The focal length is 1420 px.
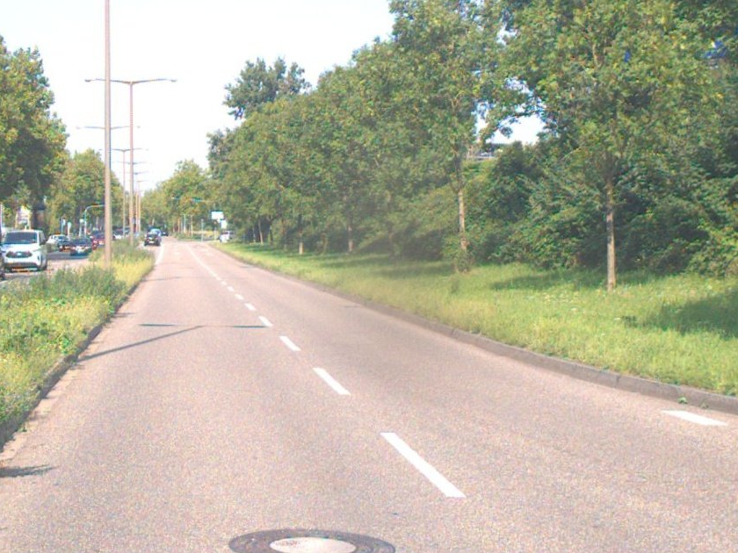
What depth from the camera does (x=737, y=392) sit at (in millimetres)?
14641

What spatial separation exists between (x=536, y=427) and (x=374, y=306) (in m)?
21.8

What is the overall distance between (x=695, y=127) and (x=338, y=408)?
889 inches

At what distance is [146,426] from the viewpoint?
1234cm

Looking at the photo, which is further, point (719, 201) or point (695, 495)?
point (719, 201)

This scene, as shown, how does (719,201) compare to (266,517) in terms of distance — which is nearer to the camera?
(266,517)

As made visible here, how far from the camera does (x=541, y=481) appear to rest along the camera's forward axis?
33.6 feet

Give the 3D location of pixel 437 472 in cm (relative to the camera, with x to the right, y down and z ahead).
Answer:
(48, 131, 1010)

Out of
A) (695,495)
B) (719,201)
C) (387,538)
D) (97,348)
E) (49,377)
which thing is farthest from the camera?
(719,201)

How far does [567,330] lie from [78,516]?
516 inches

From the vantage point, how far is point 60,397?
14427 mm

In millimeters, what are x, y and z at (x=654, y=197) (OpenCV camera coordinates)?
(7192, -1916, 36784)

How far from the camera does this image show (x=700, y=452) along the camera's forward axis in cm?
1173

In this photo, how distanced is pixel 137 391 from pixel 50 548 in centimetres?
780

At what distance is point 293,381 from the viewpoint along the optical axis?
16.9m

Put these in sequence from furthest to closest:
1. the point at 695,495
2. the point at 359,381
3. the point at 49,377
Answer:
the point at 359,381 > the point at 49,377 > the point at 695,495

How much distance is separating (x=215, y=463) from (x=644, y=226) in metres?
27.3

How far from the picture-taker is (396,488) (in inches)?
371

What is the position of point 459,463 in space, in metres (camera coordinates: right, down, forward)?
(0.66, 1.31, 10.60)

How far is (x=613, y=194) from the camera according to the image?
124ft

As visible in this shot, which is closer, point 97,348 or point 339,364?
point 339,364

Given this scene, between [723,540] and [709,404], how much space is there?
22.4 feet

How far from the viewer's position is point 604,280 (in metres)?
35.1
